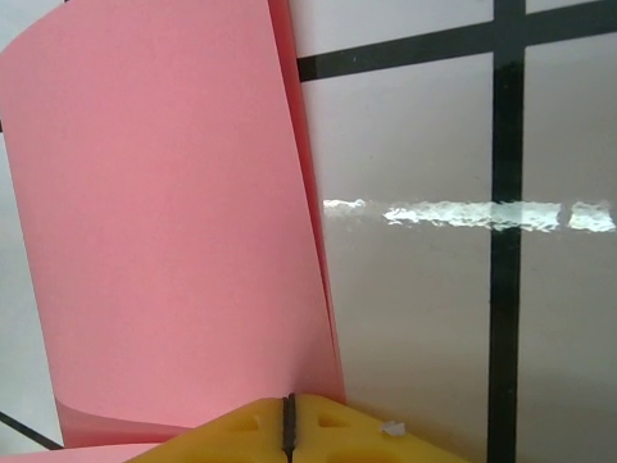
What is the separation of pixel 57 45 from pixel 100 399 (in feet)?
0.29

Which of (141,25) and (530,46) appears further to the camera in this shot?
(141,25)

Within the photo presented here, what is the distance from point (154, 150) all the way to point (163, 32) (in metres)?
0.02

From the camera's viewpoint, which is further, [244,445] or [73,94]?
[73,94]

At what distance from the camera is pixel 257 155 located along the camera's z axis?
0.09 m

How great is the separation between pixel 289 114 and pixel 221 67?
15 mm

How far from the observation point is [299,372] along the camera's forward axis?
90 millimetres

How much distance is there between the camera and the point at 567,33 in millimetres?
63

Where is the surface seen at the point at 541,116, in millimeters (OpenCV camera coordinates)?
(30, -15, 66)

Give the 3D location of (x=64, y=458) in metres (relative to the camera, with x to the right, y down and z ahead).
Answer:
(-0.074, 0.069, 0.147)

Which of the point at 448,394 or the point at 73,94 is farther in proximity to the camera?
the point at 73,94

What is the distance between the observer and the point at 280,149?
8.5 cm

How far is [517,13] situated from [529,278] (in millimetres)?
34

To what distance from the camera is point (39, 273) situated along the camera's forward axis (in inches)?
5.53

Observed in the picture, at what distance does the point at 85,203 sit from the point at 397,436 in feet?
0.28

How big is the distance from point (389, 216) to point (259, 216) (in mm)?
22

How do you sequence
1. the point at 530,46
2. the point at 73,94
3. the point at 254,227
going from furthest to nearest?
the point at 73,94 > the point at 254,227 > the point at 530,46

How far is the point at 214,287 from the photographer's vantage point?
0.314ft

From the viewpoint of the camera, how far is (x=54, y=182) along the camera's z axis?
0.12m

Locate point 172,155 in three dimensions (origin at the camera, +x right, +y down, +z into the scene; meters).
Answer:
(-0.026, -0.014, 0.095)

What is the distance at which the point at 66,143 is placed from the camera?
0.12 m

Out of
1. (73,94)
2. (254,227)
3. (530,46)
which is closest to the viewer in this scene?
(530,46)

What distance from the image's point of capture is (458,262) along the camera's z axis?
74 mm
